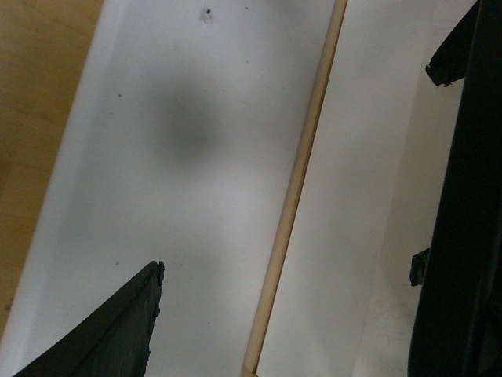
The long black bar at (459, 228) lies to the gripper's right.
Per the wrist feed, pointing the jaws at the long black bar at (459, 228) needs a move up.
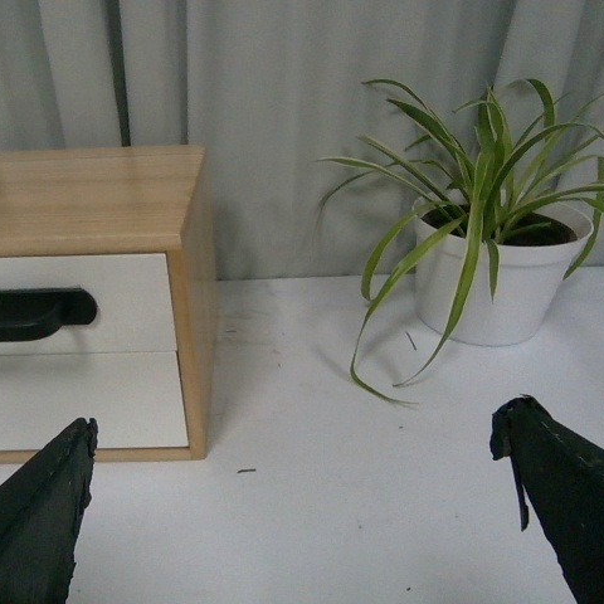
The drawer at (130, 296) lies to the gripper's left.
